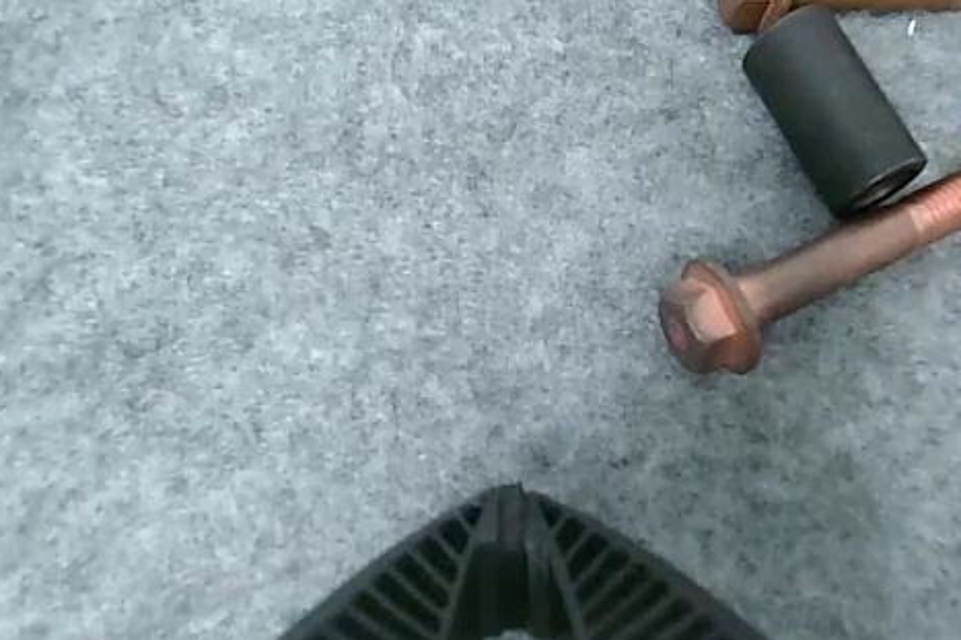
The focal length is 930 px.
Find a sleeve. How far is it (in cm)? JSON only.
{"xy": [836, 108], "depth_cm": 15.9}
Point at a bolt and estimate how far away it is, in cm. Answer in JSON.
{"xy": [850, 254], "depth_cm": 15.7}
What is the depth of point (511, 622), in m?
0.121
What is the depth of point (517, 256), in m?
0.166
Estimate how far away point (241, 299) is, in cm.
16.3
